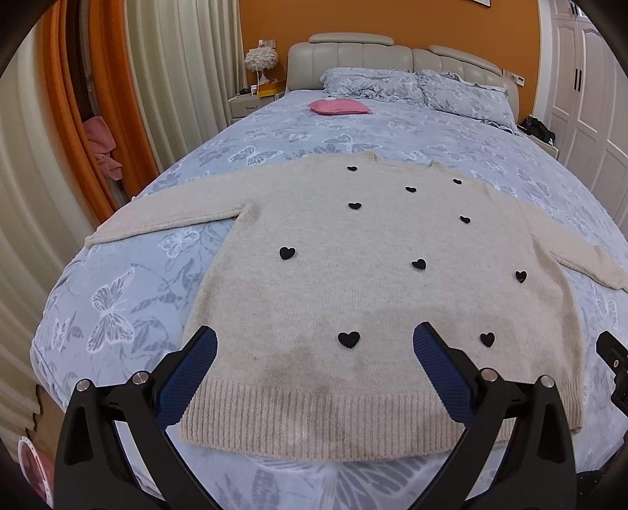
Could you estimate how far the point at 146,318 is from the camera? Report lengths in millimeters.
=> Its depth is about 196 millimeters.
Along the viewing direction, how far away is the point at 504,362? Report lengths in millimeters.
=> About 144 millimeters.
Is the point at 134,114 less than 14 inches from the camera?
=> No
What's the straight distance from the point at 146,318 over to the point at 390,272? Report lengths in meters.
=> Looks like 0.25 meters.
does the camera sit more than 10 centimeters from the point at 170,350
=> Yes
